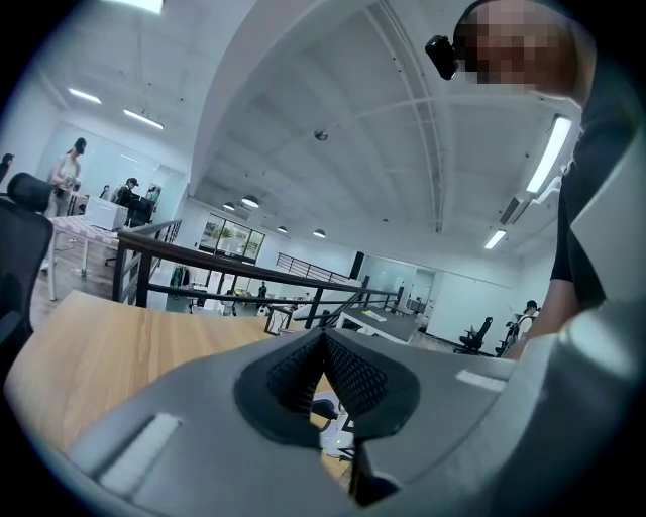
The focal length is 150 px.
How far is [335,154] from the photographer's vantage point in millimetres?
3057

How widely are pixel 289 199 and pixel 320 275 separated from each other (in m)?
3.580

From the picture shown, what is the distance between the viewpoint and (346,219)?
21.213ft

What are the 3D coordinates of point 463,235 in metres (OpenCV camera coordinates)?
(4.544, -0.616, 3.859)

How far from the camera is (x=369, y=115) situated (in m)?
1.832

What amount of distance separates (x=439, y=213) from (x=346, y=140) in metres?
2.872

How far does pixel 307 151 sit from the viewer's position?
125.76 inches

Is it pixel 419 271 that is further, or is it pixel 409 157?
pixel 419 271

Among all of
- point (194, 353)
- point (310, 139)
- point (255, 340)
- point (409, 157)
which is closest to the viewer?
point (194, 353)

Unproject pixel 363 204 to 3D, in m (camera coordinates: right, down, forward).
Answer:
(1.413, -1.737, 5.001)

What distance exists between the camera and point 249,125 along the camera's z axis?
261.4cm

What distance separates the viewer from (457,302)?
3.869 meters

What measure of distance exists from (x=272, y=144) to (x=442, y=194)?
13.394ft

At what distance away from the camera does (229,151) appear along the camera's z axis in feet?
12.005

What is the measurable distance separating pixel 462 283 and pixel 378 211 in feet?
12.416

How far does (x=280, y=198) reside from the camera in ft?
20.576

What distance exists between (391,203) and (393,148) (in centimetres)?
213.9

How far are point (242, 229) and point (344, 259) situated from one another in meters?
4.701

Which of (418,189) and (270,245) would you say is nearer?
(418,189)

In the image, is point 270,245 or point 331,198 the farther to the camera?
point 270,245

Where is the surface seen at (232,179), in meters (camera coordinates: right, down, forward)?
(-3.669, -3.088, 5.313)

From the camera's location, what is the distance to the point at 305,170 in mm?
3978

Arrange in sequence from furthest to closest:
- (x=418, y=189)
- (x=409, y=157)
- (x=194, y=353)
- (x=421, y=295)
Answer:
1. (x=421, y=295)
2. (x=418, y=189)
3. (x=409, y=157)
4. (x=194, y=353)
